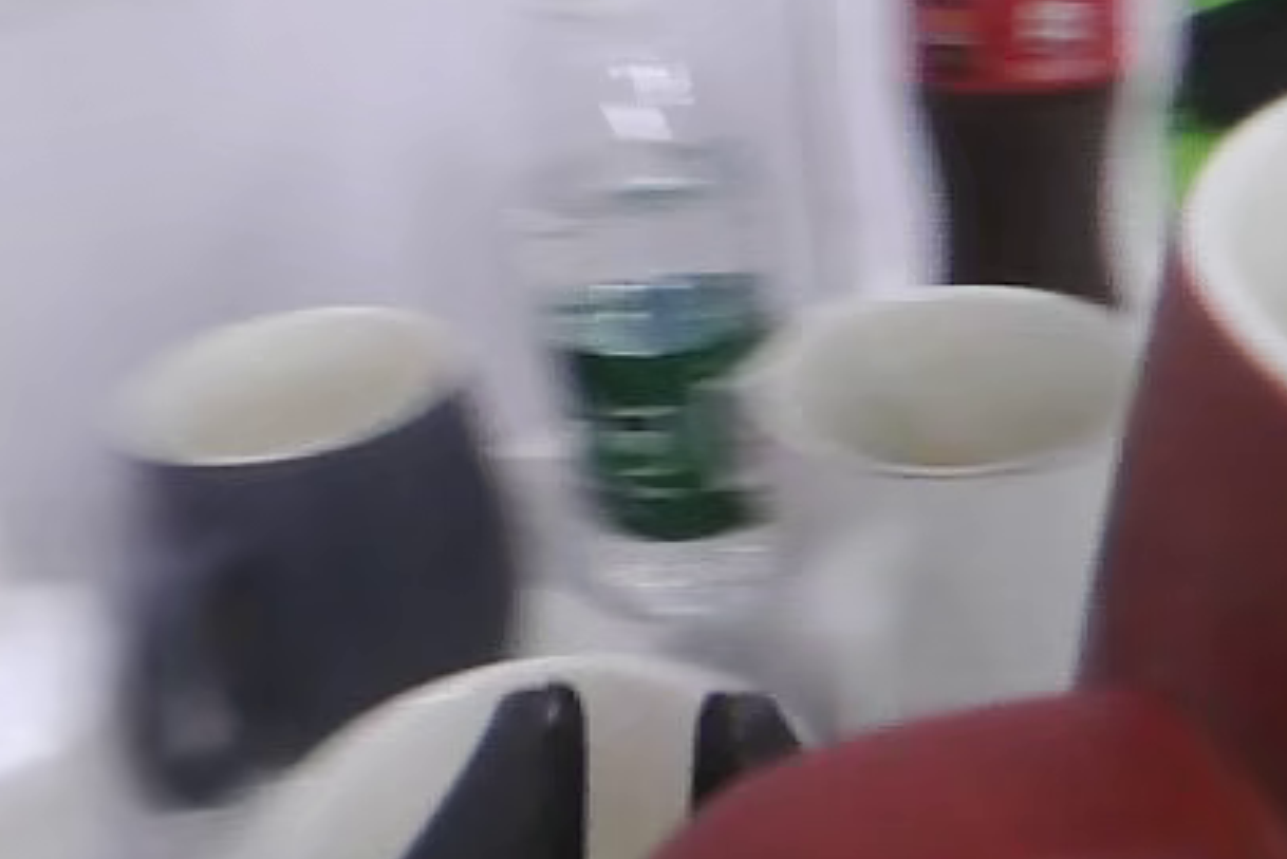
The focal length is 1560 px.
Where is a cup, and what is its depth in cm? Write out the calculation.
Position in the image: (321, 562)
Edge pixels: (133, 573), (504, 523)
Apparent size = √((504 − 133)² + (573 − 523)²) = 374 px
Actual size ≈ 8.6 cm
Depth = focal length × actual size ÷ apparent size = 1560 × 8.6 ÷ 374 = 35.9 cm
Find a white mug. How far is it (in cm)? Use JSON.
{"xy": [939, 423], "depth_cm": 36.0}
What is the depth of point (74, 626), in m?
0.269
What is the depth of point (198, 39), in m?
0.414
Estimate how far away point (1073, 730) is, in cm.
7.5
